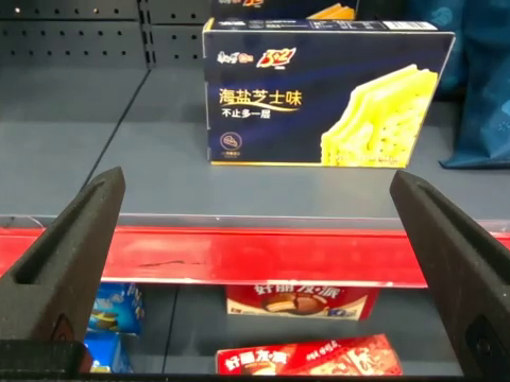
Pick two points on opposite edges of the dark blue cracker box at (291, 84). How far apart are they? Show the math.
Real size ~ 15.9 cm
Endpoints: (206, 83), (436, 87)
Size in pixels = sqrt((436 - 206)**2 + (87 - 83)**2) = 230 px
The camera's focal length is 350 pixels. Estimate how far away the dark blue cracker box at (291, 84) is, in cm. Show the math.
Depth = focal length * real size / size in pixels = 350 * 15.9 / 230 = 24.2 cm
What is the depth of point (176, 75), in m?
0.427
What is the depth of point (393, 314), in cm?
62.0
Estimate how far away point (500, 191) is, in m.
0.256
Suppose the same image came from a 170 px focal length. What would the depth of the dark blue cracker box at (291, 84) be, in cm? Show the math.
Depth = focal length * real size / size in pixels = 170 * 15.9 / 230 = 11.8 cm
